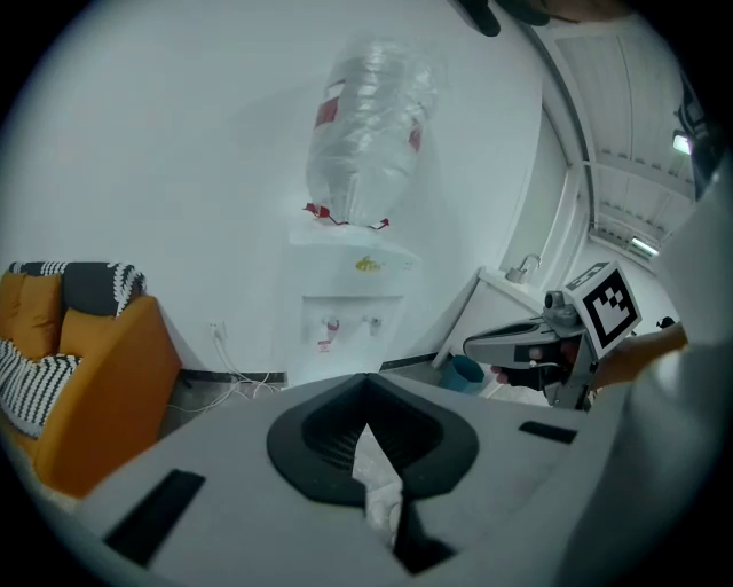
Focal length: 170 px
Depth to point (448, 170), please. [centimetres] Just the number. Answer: 58.6
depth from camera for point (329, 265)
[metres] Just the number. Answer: 0.296
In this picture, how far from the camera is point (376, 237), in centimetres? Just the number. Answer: 39.3
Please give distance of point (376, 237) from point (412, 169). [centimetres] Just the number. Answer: 18.0
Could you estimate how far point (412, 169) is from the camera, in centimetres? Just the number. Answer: 33.3
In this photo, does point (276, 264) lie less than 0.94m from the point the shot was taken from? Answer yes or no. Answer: yes
